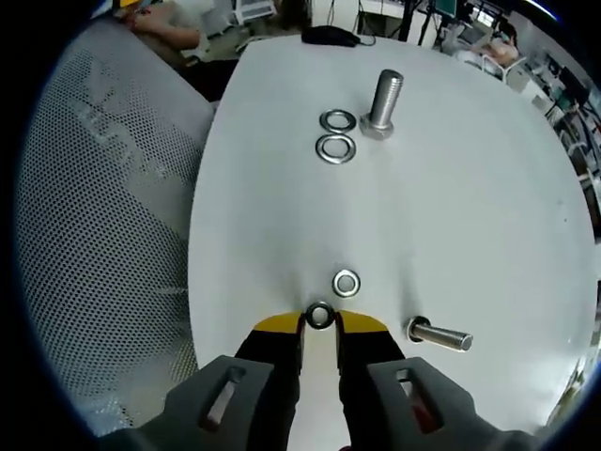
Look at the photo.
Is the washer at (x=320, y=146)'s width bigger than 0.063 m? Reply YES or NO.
NO
